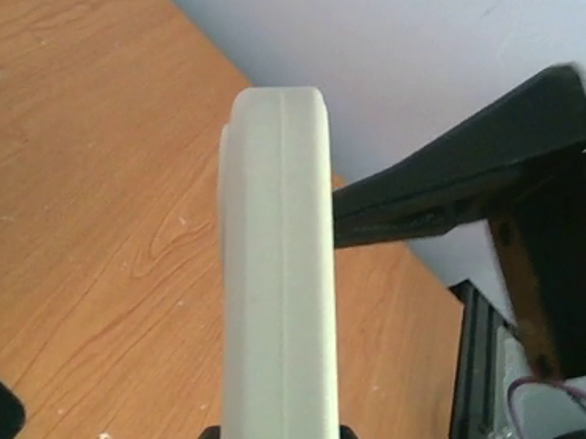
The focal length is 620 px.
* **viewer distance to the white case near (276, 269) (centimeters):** 7
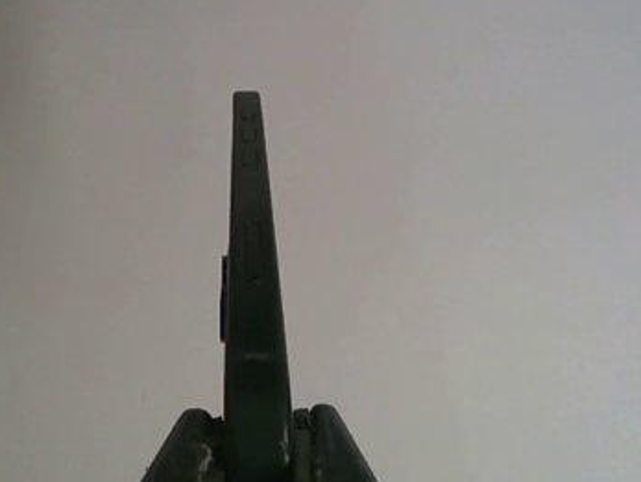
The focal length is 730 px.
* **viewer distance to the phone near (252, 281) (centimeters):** 11
